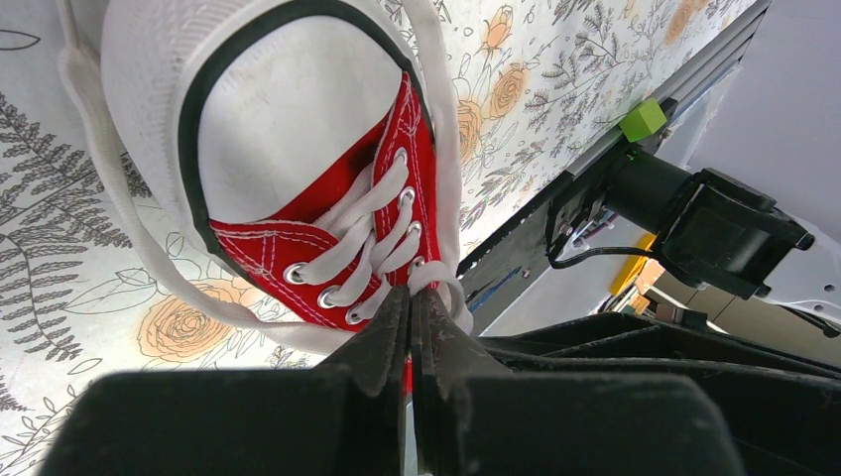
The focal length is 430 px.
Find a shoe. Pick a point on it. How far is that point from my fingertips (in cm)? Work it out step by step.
Where the fingertips would meet: at (416, 296), depth ~ 14.9 cm
Shoe: at (270, 103), depth ~ 8.9 cm
Forward = object depth - fingertip depth = 8.9 - 14.9 = -6.0 cm
Right of the fingertips ~ -3.0 cm
Down from the fingertips ~ -4.8 cm
Total distance = sqrt(forward**2 + right**2 + down**2) = sqrt((-6.0)**2 + (-3.0)**2 + (-4.8)**2) = 8.2 cm
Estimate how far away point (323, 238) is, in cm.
12.3
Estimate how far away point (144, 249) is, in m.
0.132
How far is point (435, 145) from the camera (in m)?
0.158
